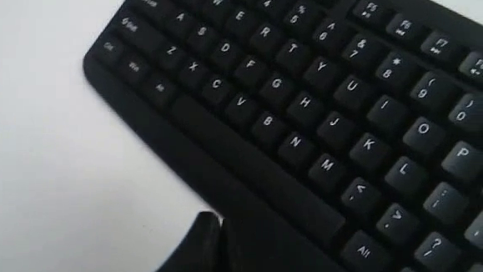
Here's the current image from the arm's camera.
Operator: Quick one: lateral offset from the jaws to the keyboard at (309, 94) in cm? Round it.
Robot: Right 5cm
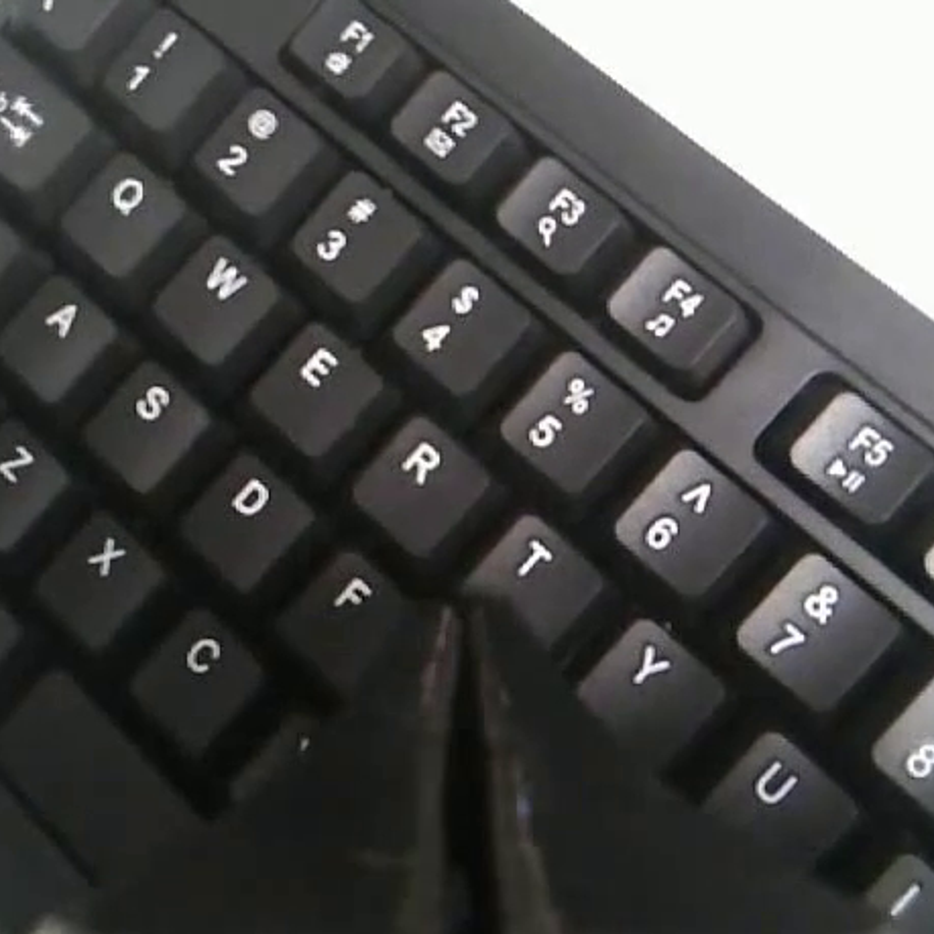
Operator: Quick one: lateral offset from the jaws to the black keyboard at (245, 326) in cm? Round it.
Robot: Left 3cm
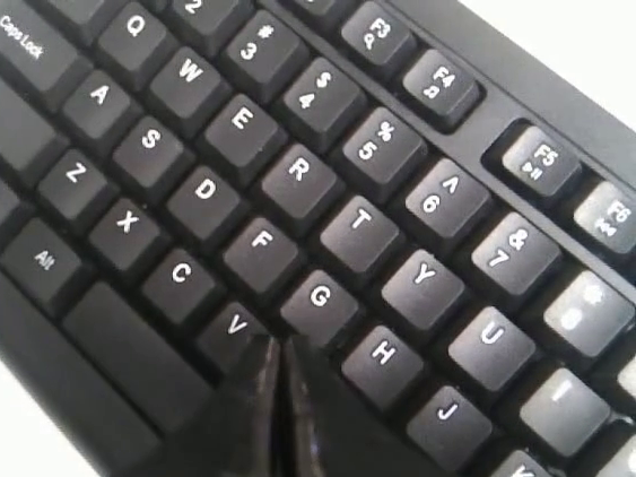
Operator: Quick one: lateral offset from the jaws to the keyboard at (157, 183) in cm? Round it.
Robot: Left 3cm
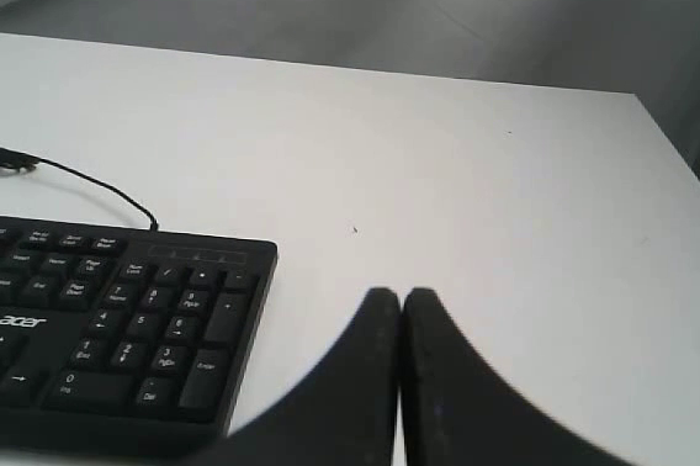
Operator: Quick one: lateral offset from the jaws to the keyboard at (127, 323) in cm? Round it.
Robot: Left 14cm
